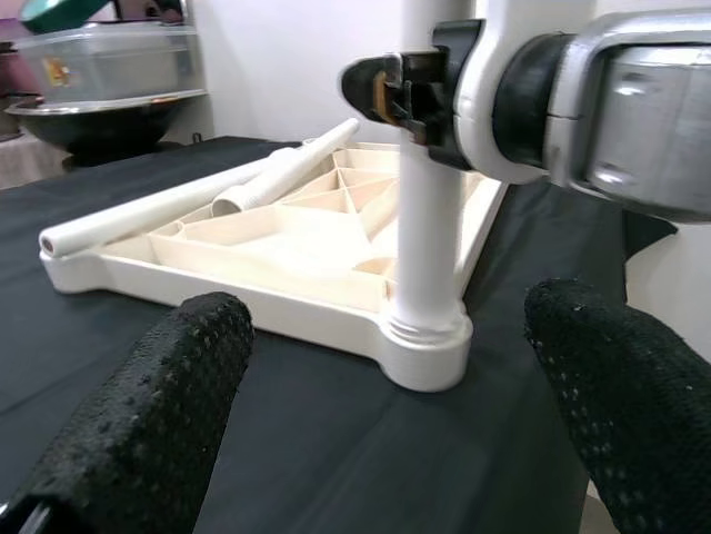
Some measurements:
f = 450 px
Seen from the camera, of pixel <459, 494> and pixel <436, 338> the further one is pixel <436, 338>.
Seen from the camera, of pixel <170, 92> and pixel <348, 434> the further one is pixel <170, 92>.
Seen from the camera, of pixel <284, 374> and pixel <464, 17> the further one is pixel <284, 374>.
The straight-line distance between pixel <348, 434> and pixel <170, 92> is 88.1 centimeters.
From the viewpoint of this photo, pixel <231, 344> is 8.9 centimeters away.
